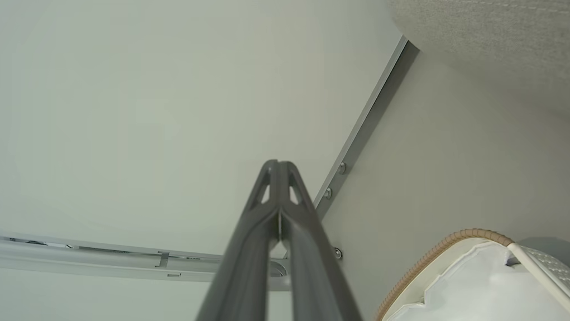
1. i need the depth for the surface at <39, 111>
Roughly 21.7 inches.
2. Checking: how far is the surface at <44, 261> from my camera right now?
Roughly 26.1 inches.
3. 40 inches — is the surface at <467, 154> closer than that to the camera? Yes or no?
Yes.
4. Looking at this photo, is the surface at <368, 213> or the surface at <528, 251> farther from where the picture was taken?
The surface at <368, 213>.
